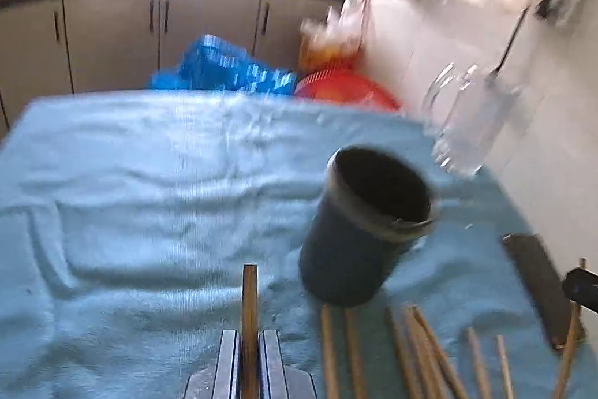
Q1. Please compare the blue towel and the red basin and say which is nearer to the camera. Tell me briefly.
A1. Closer: the blue towel

Q2. Do you know how wide the dark cylindrical cup is? Tell me briefly.
A2. Something like 7.1 cm.

Q3. Which one is farther, camera-wise: the single wooden chopstick or the blue bag? Tell me briefly.
A3. Farther: the blue bag

